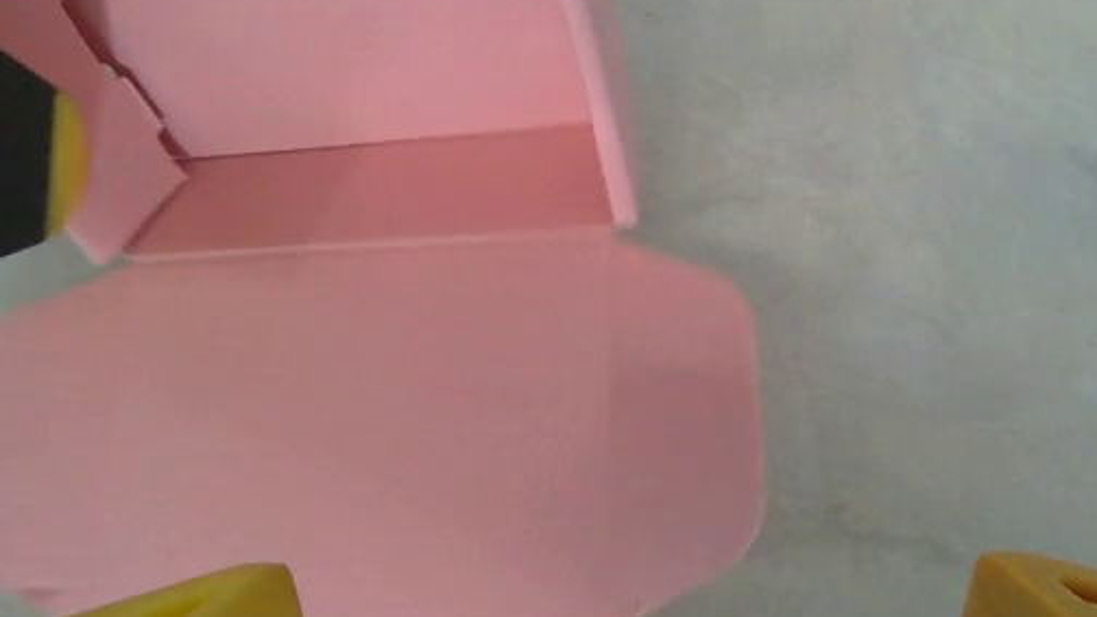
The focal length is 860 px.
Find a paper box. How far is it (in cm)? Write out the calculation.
Pixel: (382, 363)
Endpoints: (55, 296), (716, 278)
Apparent size = √((716 − 55)² + (296 − 278)²) = 661 px
Real size ≈ 20.4 cm
Depth = focal length × real size / apparent size = 860 × 20.4 / 661 = 26.5 cm
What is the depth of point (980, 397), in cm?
26.5
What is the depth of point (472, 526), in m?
0.237
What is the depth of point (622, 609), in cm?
23.2
